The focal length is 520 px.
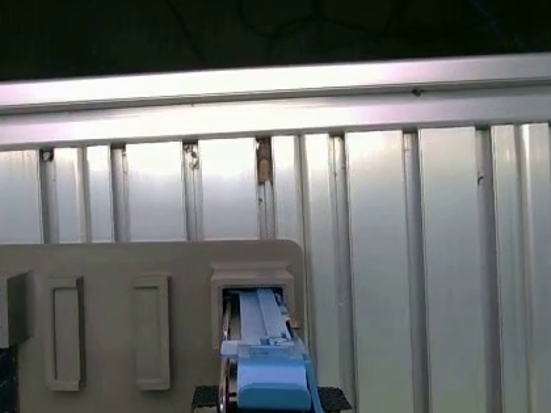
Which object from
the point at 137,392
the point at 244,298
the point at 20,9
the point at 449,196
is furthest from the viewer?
the point at 20,9

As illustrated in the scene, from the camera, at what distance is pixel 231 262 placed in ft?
0.91

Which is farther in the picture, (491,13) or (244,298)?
(491,13)

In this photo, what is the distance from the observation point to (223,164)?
0.937 feet

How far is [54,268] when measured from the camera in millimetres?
270

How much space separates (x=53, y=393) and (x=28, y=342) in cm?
3.1

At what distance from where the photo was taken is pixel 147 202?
0.28 meters

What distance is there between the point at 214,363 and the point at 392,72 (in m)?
0.18

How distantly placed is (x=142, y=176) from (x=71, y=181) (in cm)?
4.0

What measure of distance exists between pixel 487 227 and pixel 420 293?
52 mm

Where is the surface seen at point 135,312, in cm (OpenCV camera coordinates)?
(-7.3, 5.6, 26.6)

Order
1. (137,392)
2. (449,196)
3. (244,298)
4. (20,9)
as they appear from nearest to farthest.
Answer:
(244,298), (137,392), (449,196), (20,9)

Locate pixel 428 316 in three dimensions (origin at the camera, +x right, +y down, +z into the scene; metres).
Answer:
(0.083, 0.061, 0.293)

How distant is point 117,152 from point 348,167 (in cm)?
12.9

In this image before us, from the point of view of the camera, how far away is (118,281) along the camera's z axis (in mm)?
272

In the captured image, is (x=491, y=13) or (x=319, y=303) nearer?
(x=319, y=303)

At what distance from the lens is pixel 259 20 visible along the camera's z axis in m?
1.12

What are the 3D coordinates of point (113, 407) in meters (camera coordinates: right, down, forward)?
(-0.087, 0.108, 0.272)

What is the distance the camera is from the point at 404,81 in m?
0.29

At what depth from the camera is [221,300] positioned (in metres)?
0.24

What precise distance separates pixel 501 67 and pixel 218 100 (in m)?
0.16

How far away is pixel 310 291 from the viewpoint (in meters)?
0.29

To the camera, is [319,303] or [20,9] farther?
[20,9]
